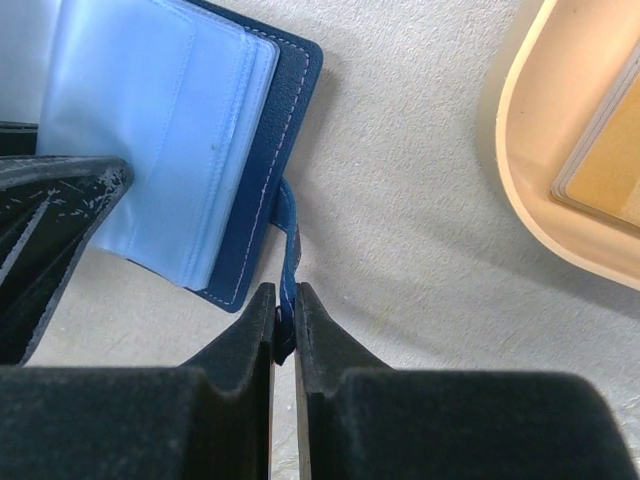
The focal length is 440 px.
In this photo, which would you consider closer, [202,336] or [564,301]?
[564,301]

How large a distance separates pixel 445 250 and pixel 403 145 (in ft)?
0.13

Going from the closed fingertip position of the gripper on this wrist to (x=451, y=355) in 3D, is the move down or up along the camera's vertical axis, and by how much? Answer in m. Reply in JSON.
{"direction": "down", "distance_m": 0.027}

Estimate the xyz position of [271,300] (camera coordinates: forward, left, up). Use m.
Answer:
(0.124, 0.014, -0.017)

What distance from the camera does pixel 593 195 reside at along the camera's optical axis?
132mm

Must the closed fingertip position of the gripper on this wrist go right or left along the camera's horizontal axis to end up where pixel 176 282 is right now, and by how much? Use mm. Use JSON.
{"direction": "left", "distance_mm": 43}

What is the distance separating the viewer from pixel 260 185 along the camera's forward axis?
0.15 metres

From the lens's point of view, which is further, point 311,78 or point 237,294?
point 237,294

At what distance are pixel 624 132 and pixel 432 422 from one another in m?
0.13

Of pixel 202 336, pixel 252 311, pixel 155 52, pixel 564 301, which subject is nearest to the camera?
pixel 252 311

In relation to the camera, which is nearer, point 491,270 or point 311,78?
point 311,78

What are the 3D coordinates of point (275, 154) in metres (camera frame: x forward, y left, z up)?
(0.142, 0.015, 0.028)

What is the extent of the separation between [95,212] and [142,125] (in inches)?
1.31

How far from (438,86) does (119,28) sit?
0.10m

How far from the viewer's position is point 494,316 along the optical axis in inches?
6.42

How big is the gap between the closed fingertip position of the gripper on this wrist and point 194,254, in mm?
38

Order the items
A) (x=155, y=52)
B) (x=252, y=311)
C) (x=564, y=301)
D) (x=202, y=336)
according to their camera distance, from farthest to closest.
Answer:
(x=202, y=336)
(x=564, y=301)
(x=155, y=52)
(x=252, y=311)

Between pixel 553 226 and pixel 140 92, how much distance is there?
13.8cm

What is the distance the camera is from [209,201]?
0.491 ft

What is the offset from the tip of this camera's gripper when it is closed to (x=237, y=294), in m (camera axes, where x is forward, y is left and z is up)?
(0.016, 0.020, -0.003)

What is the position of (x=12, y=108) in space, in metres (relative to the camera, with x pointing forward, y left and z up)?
(0.153, 0.114, 0.049)

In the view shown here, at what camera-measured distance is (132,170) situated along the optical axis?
150 mm

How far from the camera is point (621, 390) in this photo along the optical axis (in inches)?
6.47

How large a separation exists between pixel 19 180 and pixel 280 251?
8.9 centimetres

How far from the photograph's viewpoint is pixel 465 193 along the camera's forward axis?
0.15 m

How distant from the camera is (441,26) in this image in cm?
13.7

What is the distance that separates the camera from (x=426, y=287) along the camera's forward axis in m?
0.16
